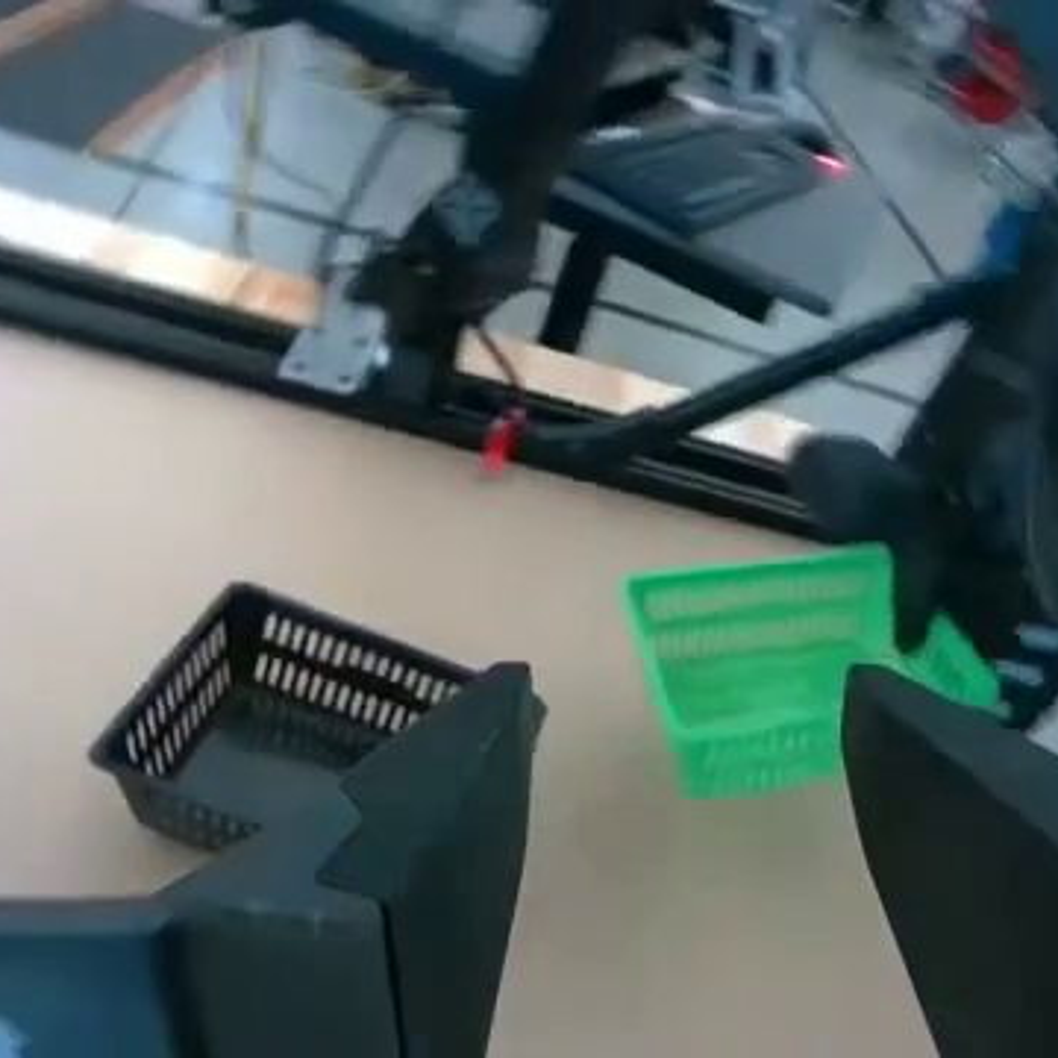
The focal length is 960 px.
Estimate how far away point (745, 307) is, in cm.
100.4
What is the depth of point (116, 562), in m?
0.496
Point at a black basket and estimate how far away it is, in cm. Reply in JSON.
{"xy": [280, 692], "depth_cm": 45.8}
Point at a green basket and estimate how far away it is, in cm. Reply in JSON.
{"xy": [756, 633], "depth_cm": 45.3}
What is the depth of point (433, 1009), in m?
0.067
